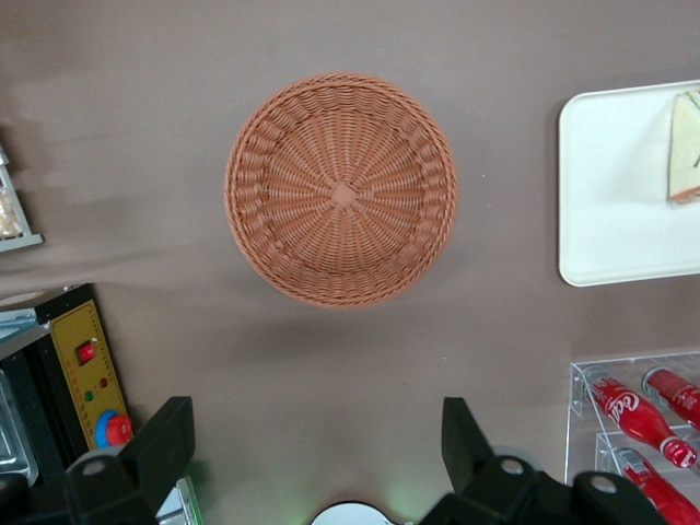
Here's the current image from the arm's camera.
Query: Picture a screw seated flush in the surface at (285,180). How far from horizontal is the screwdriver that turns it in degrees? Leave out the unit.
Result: 89
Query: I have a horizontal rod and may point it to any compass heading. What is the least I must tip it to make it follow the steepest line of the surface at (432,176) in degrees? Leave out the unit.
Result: 56
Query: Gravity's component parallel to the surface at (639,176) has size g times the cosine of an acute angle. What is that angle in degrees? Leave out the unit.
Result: 90
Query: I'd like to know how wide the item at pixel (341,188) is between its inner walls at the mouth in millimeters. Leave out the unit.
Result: 276
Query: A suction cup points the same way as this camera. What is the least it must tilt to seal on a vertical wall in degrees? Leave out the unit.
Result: 78
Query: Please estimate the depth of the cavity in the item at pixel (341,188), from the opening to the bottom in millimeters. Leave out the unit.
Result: 49
